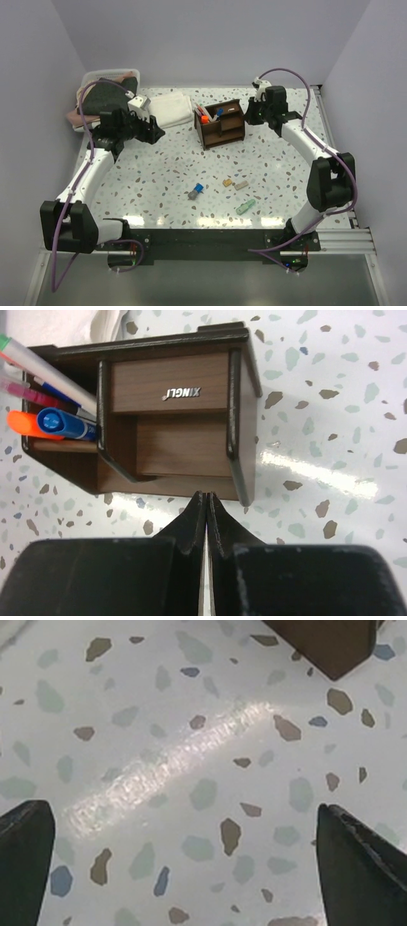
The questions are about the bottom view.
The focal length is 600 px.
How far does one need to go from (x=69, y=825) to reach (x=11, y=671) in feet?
0.309

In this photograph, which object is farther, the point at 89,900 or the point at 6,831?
the point at 89,900

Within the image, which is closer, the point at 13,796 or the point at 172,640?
the point at 13,796

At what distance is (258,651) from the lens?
372 mm

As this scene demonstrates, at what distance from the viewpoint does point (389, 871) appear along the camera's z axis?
0.099 m

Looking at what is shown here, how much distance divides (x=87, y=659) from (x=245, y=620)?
0.336 ft

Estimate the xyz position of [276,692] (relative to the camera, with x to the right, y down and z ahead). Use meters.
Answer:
(0.046, -0.050, 0.368)

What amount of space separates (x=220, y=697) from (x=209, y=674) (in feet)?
0.052

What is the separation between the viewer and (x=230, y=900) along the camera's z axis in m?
0.339

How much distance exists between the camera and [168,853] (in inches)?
13.31

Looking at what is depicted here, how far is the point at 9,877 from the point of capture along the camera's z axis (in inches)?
4.65

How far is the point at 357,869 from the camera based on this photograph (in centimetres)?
11.0

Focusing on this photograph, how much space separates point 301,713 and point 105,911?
16.3 centimetres

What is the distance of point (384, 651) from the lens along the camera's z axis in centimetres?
38.9

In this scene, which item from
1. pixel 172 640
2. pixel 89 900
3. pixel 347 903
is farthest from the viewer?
pixel 172 640

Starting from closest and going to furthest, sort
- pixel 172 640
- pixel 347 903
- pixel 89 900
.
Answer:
pixel 347 903 → pixel 89 900 → pixel 172 640

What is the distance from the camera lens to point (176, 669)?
35.9 centimetres

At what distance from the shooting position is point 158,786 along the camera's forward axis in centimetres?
34.4

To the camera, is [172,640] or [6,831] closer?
[6,831]

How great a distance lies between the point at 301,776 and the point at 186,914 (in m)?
0.105

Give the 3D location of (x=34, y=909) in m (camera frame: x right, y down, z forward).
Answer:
(-0.037, 0.030, 0.137)

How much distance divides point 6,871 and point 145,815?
22.3 centimetres

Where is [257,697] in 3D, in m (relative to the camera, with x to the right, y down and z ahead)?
(0.033, -0.047, 0.365)
